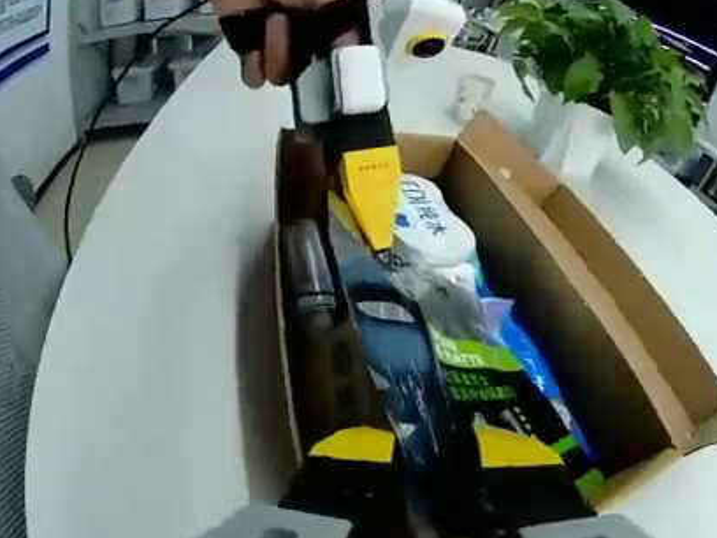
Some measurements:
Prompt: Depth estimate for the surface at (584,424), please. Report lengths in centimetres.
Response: Approximately 16.1 cm

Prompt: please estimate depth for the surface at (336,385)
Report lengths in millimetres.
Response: Approximately 168 mm

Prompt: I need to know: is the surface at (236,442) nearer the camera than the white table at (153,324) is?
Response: Yes

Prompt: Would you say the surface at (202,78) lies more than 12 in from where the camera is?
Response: Yes

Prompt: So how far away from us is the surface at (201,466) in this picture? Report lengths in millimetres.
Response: Approximately 171 mm

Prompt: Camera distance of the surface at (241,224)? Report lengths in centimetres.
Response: Approximately 31.9 cm

